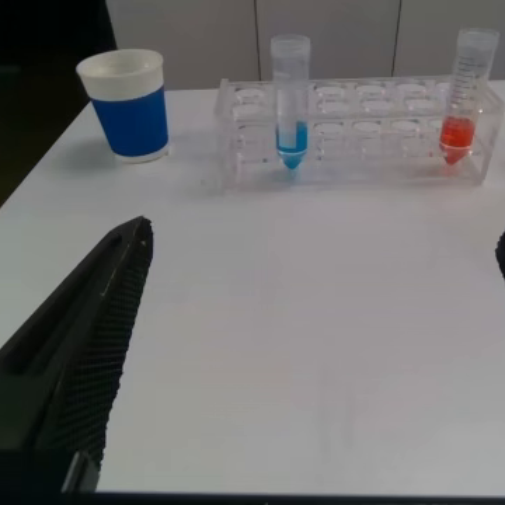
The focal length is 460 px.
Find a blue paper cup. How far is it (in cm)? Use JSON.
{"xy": [126, 89], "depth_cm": 40.4}
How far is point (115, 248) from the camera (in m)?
0.102
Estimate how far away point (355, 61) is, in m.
1.341
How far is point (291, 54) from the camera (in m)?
0.355
